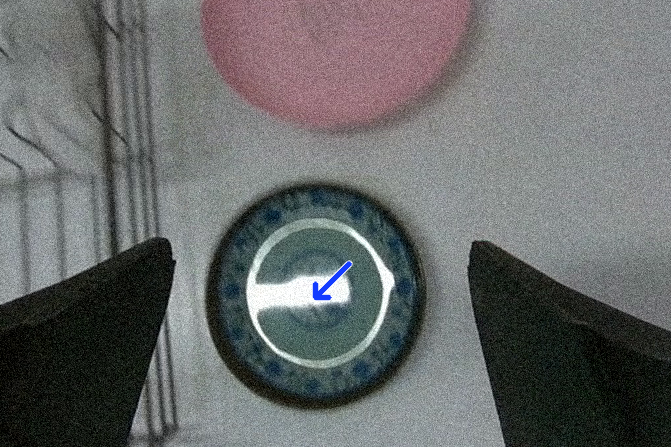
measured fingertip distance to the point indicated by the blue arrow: 22 cm.
